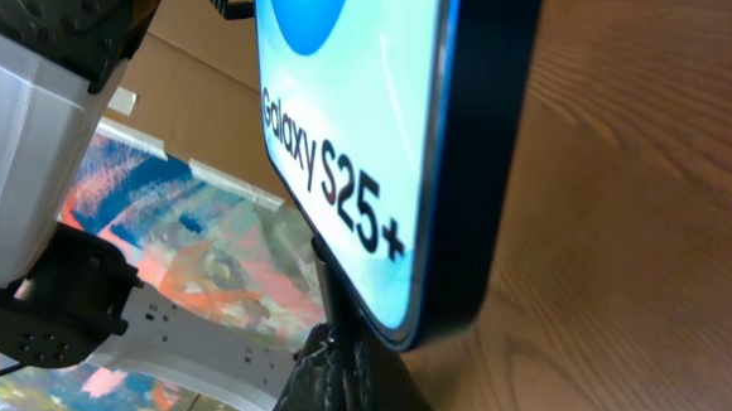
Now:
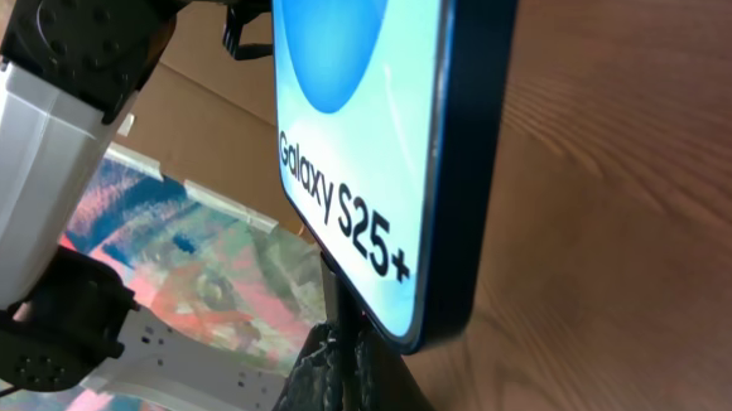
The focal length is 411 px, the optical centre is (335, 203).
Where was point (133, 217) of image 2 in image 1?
[139, 197]
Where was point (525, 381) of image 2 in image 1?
[535, 354]
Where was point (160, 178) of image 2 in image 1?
[165, 157]
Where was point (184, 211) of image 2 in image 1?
[190, 190]
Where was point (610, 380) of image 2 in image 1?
[623, 351]
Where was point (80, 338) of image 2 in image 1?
[84, 314]
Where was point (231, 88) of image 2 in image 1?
[233, 64]
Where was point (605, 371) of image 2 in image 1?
[618, 343]
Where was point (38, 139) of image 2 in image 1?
[23, 110]
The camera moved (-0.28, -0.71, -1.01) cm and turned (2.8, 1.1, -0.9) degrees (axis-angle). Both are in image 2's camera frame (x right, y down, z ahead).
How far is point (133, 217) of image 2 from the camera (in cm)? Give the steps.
Match in image 1: (139, 197)
Lens distortion: small
With the camera's turn undone = (139, 197) rotated by (-2.8, -1.1, 0.9) degrees = (129, 214)
Disparity in x = 129 - 133 = -4 px, too small to triangulate
Depth by eye ~ 94.5 cm
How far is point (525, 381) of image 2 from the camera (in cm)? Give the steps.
Match in image 1: (535, 354)
Lens distortion: small
With the camera's turn undone = (535, 354) rotated by (-2.8, -1.1, 0.9) degrees = (527, 379)
Disparity in x = 527 - 525 = 2 px, too small to triangulate
Depth by eye ~ 39.3 cm
